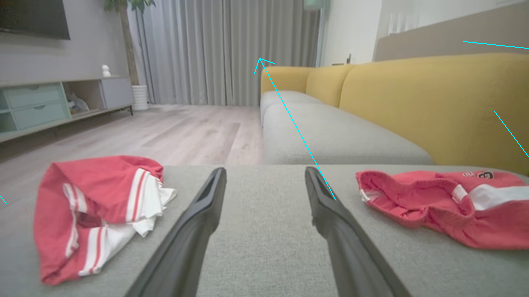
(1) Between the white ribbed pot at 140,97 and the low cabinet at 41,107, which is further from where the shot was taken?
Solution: white ribbed pot
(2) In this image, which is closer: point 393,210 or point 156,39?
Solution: point 393,210
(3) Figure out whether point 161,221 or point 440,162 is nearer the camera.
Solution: point 161,221
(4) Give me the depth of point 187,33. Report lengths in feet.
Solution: 10.8
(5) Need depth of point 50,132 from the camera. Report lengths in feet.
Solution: 6.1
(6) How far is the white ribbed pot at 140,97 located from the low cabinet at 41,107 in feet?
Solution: 4.8
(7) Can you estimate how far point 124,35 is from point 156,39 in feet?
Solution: 2.4
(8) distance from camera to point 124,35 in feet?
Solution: 8.6
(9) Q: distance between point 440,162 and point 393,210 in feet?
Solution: 2.0
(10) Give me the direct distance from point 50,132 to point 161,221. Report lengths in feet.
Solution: 8.3
